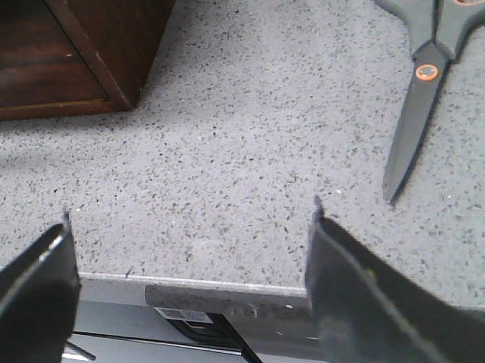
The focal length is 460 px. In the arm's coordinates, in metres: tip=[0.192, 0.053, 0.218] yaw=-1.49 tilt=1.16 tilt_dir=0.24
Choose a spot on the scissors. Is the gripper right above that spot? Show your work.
Scissors: at (438, 32)
Going straight down, the gripper lands: below the picture
Offset right in the picture ≈ 0.122 m
Offset up in the picture ≈ 0.166 m
Picture right, in the arm's axes = (cos(yaw), sin(yaw)) = (cos(-1.49), sin(-1.49)) = (0.081, -0.997)
Picture up, in the arm's axes = (-sin(yaw), cos(yaw)) = (0.997, 0.081)
Move = offset right × picture right + offset up × picture up = 0.122 × (0.081, -0.997) + 0.166 × (0.997, 0.081) = (0.175, -0.108) m
New position = tip + move = (0.192, 0.053) + (0.175, -0.108) = (0.367, -0.055) m
Distance to move = √(0.175² + (-0.108)²) = 0.206 m
Lined up (within 0.02 m)? 0.206 ≥ 0.02, so no
